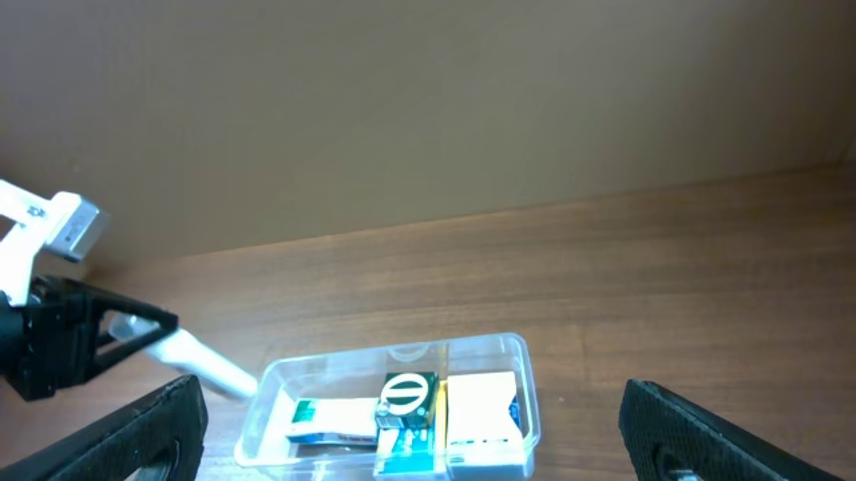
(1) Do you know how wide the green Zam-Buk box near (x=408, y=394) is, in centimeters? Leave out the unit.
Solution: 6.4
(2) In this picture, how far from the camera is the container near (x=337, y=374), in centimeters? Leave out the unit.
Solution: 54.0
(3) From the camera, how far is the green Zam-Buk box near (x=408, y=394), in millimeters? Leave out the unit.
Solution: 495
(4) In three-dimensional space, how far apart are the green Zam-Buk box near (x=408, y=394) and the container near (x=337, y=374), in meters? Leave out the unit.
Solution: 0.101
